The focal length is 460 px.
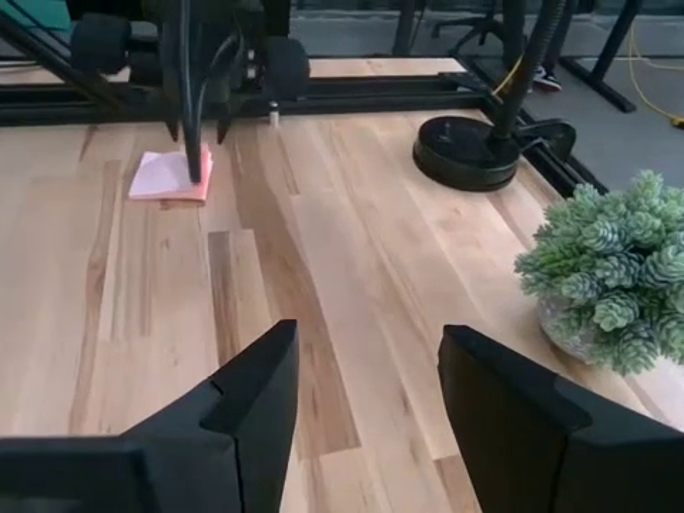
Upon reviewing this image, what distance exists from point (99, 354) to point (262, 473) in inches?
12.35

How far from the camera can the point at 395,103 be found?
2.128ft

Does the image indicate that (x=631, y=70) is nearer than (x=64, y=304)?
No

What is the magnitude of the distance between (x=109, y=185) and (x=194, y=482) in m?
0.494

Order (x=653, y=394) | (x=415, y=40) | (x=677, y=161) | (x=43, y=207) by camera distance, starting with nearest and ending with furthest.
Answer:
(x=653, y=394), (x=43, y=207), (x=677, y=161), (x=415, y=40)

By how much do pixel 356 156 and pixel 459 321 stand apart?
25.7cm

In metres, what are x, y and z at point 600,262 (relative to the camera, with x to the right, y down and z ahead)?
(0.165, 0.004, 0.295)

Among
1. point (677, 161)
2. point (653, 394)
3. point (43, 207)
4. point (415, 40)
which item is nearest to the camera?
point (653, 394)

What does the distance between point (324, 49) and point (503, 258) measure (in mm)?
2902

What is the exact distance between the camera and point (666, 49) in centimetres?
350.1

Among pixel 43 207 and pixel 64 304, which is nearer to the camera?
pixel 64 304

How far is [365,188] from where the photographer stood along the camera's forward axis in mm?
514

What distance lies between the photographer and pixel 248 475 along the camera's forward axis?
0.208ft

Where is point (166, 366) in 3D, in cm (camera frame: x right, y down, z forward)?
(-12.8, 8.0, 33.2)

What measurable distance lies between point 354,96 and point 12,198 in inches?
16.86

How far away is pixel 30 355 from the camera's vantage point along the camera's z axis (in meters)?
0.326

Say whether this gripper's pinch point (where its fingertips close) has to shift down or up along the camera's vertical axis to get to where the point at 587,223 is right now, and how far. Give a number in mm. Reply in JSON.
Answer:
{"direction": "up", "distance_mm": 42}

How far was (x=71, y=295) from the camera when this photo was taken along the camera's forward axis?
0.368 meters

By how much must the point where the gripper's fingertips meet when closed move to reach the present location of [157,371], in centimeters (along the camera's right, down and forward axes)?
(-14.2, 6.5, 22.0)

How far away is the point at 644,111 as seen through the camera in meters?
2.804

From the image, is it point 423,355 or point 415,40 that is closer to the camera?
point 423,355

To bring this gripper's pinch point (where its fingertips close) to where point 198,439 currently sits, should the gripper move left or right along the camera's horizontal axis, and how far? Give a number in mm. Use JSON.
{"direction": "left", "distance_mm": 26}

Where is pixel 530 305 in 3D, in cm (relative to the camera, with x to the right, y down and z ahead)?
(16.8, 4.4, 41.4)

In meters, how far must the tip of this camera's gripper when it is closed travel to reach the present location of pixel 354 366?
0.249

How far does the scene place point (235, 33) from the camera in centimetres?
34.0

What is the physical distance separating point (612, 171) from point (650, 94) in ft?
3.954

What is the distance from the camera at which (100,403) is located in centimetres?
30.7
